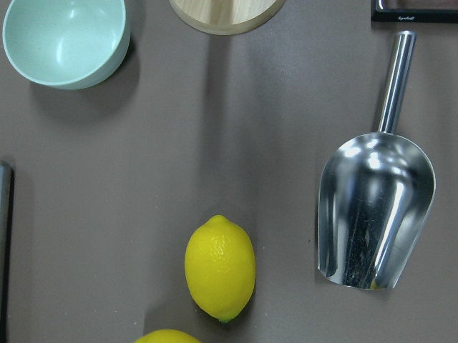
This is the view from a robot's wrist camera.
the smooth yellow lemon at (220, 264) max extent: 9.1cm
true distance the metal scoop at (377, 189) to the smooth yellow lemon at (220, 264): 15.9cm
the smooth yellow lemon at (220, 264) width (real): 6.2cm
